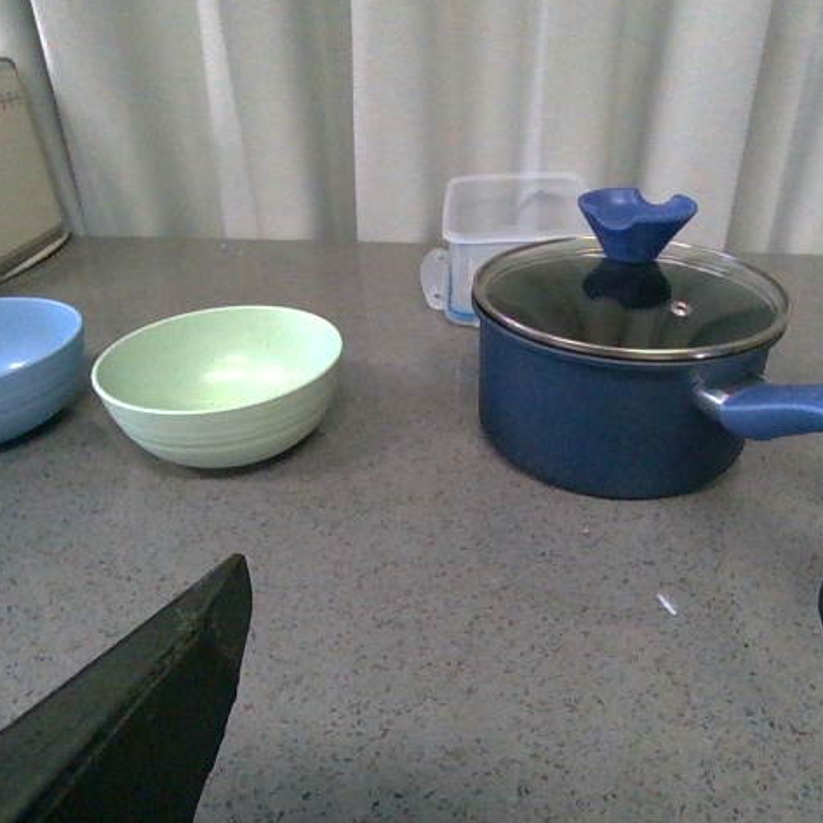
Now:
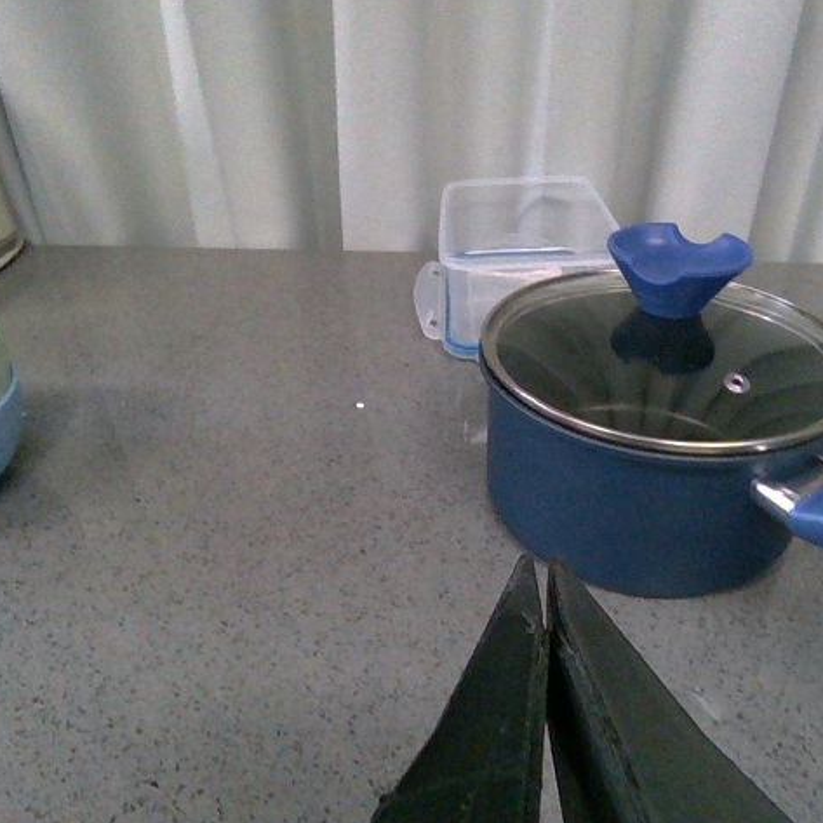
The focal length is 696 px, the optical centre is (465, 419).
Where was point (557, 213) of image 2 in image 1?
[552, 207]
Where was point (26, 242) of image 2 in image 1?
[72, 234]
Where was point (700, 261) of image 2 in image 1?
[653, 212]
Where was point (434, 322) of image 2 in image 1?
[437, 295]
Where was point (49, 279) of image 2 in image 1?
[93, 263]
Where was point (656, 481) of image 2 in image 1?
[613, 385]
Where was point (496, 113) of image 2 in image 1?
[497, 117]
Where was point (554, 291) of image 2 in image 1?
[537, 251]
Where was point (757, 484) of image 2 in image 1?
[697, 389]
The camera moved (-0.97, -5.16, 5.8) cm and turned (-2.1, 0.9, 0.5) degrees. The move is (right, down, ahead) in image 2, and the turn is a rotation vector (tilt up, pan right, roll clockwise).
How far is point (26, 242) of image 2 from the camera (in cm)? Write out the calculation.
In image 1: (72, 234)
Lens distortion: small
Without the rotation = (72, 234) rotated by (2.1, -0.9, -0.5) degrees = (51, 208)
Parallax in y = 208 - 242 = -34 px
Pixels from centre = 208 - 419 = -211 px
Depth = (focal length * move down - pixels from centre * move ahead) / parallax = (696 * (-5.16) - (-211) * 5.8) / (-34) = (-3591.36 - (-1223.8)) / (-34) = -2367.56 / (-34) = 69.6 cm
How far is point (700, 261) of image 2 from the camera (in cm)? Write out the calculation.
In image 1: (653, 212)
Lens distortion: small
Without the rotation = (653, 212) rotated by (2.1, -0.9, -0.5) degrees = (642, 183)
Parallax in y = 183 - 261 = -78 px
Pixels from centre = 183 - 419 = -236 px
Depth = (focal length * move down - pixels from centre * move ahead) / parallax = (696 * (-5.16) - (-236) * 5.8) / (-78) = (-3591.36 - (-1368.8)) / (-78) = -2222.56 / (-78) = 28.5 cm
